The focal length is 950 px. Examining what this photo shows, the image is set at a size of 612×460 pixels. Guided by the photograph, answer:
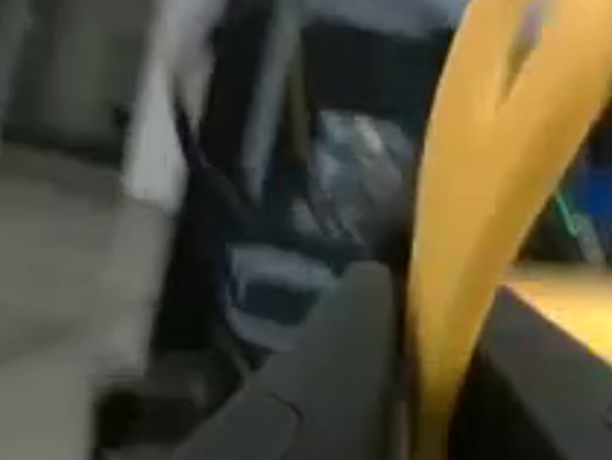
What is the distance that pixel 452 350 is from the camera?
0.288 ft

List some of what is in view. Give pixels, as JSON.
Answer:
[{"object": "flat yellow handle", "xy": [499, 162]}]

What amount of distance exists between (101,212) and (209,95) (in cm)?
551.4

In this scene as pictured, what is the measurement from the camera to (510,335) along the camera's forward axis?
0.09 metres

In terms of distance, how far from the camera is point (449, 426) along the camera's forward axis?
0.307ft

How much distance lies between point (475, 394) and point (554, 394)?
0.01m

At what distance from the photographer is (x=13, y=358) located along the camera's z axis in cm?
364.4

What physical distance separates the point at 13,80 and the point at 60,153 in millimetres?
536

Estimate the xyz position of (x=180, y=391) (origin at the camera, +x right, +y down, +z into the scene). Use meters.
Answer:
(-0.033, 0.041, 0.252)

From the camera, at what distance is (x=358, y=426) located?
6.9 cm

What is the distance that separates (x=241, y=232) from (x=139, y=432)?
0.38 metres

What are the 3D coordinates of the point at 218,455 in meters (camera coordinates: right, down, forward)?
(-0.006, 0.015, 0.065)

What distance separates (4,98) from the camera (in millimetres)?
5847

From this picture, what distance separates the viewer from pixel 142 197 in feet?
19.33

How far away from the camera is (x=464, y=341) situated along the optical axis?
0.283ft
